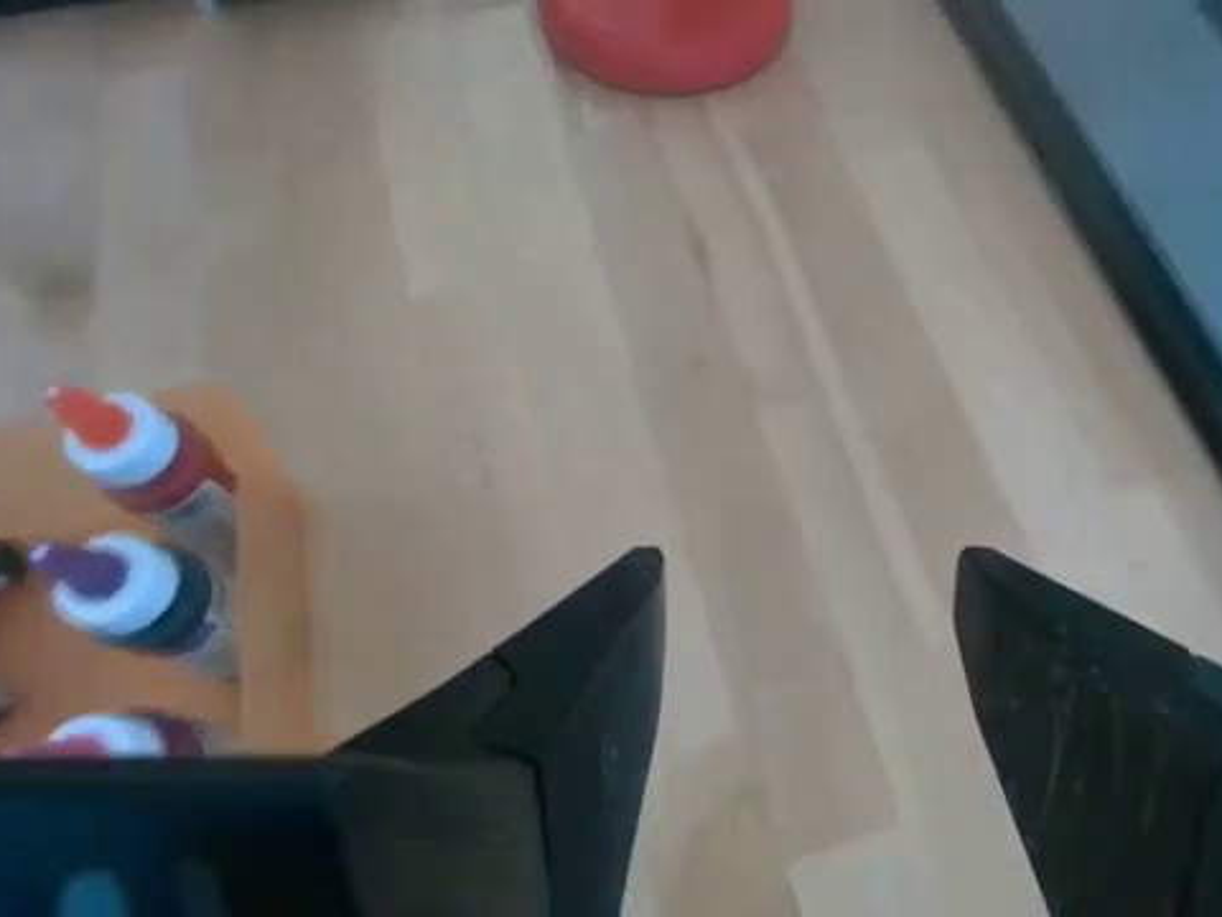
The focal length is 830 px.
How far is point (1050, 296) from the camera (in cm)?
41.1
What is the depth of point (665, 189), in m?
0.43
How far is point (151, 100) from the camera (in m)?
0.43
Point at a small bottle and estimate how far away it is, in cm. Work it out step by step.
Position in the image: (141, 594)
Edge pixels: (32, 559), (231, 624)
Size in the image = sqrt((231 - 32)**2 + (624 - 559)**2) = 209 px
True size ~ 6.2 cm
Depth = focal length * true size / size in the image = 830 * 6.2 / 209 = 24.6 cm
